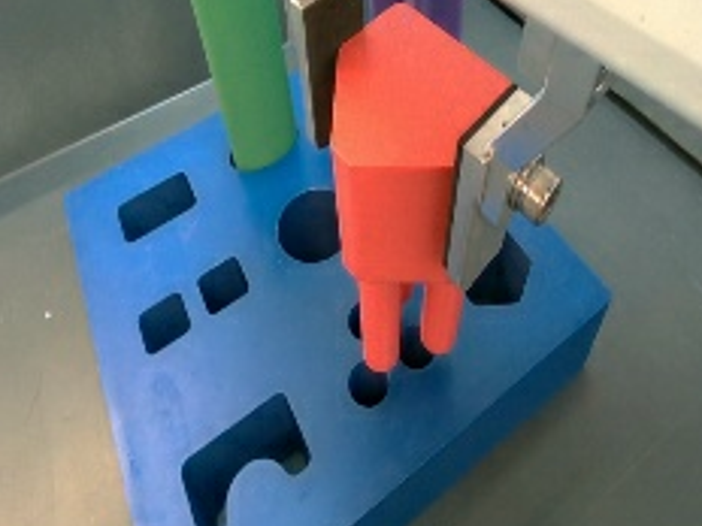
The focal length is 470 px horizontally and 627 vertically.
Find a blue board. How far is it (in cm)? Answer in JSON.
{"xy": [255, 476], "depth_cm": 20.0}
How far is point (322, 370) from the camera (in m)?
0.22
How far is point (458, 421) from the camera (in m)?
0.21
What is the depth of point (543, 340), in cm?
22.4
